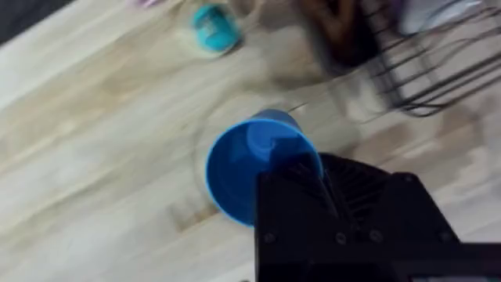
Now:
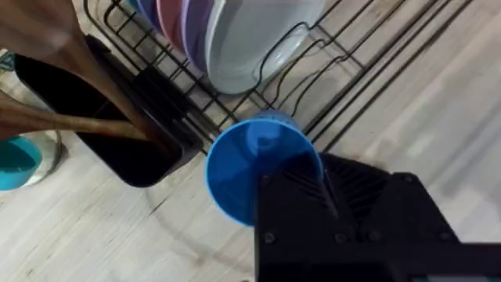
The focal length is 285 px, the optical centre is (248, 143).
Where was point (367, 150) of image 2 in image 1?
[484, 118]
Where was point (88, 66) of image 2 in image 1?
out of view
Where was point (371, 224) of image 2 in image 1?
on the gripper
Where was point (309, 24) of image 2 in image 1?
out of view
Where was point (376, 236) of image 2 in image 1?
on the gripper
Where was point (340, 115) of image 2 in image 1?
[472, 82]
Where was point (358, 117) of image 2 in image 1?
[490, 87]
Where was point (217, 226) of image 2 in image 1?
[336, 138]
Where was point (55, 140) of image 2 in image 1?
[237, 31]
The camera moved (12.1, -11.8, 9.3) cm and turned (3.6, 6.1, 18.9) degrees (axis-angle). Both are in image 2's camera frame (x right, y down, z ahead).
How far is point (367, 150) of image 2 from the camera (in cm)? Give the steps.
Match in image 1: (484, 118)
Lens distortion: small
Corrected for the turn = (484, 118) rotated by (-3.6, -6.1, -18.9) degrees = (419, 73)
Shift in y = 73 − 150 = -77 px
Pixels from centre = 73 − 143 = -70 px
Depth = (focal length × move down − pixels from centre × move ahead) ÷ shift = (285 × (-11.8) − (-70) × 9.3) ÷ (-77) = (-3363 − (-651)) ÷ (-77) = -2712 ÷ (-77) = 35.2 cm
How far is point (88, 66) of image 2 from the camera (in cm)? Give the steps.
Match in image 1: out of view, so can't triangulate
Depth ≈ 20.2 cm
